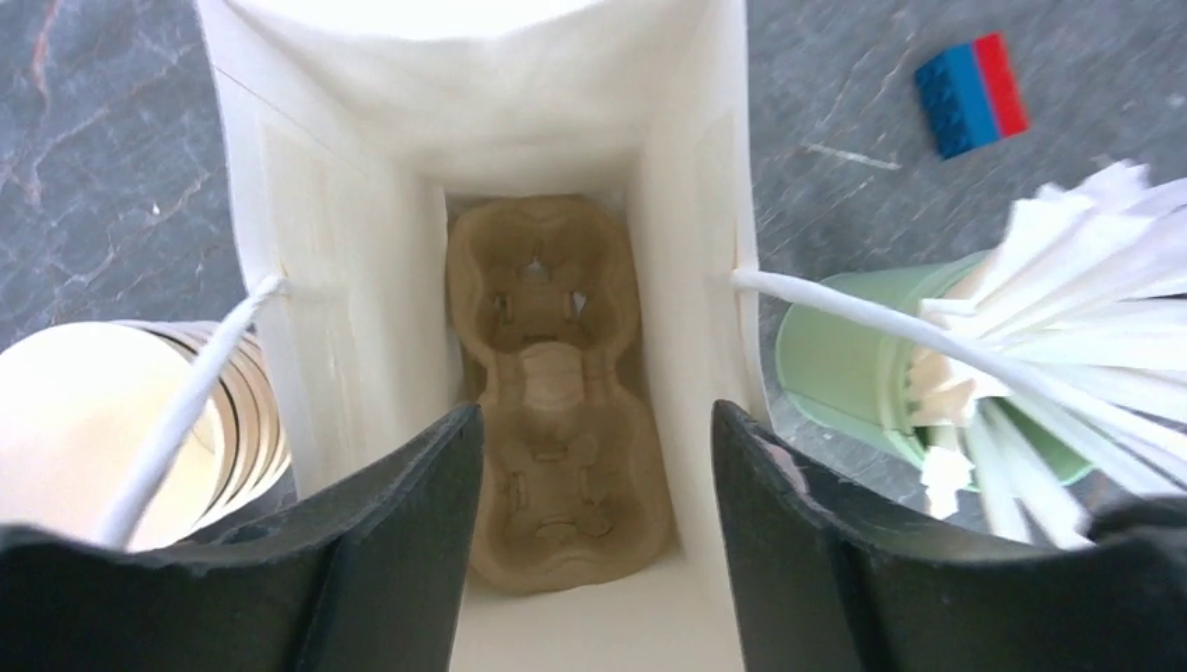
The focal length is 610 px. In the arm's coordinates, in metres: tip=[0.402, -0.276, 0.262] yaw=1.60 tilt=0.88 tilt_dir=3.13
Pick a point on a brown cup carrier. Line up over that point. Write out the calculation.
Brown cup carrier: at (574, 504)
Where the gripper would land: (586, 370)
Gap right in the image ≈ -0.007 m
Gap up in the image ≈ -0.072 m
Image right, in the arm's axes = (cos(yaw), sin(yaw)) = (cos(1.60), sin(1.60)) = (-0.029, 1.000)
Image up, in the arm's axes = (-sin(yaw), cos(yaw)) = (-1.000, -0.029)
Move = gap right × image right + gap up × image up = -0.007 × (-0.029, 1.000) + (-0.072) × (-1.000, -0.029) = (0.072, -0.005) m
New position = tip + move = (0.402, -0.276) + (0.072, -0.005) = (0.474, -0.281) m
Length of the move = √(0.072² + (-0.005)²) = 0.072 m
Lined up to begin with (within 0.02 m)? 0.072 ≥ 0.02, so no
